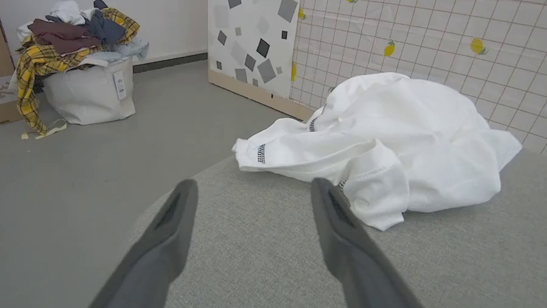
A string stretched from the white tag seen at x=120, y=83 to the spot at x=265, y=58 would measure 24.8 in.
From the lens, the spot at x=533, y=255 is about 10.6 in away.
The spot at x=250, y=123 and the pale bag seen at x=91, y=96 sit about 26.1 in from each other.
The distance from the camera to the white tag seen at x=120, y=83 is 46.9 in.
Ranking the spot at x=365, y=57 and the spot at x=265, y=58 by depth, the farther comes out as the spot at x=265, y=58.
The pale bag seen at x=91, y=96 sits 44.8 in from the camera.
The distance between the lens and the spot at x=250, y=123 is 52.5 in.
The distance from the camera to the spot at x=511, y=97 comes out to 34.3 in.
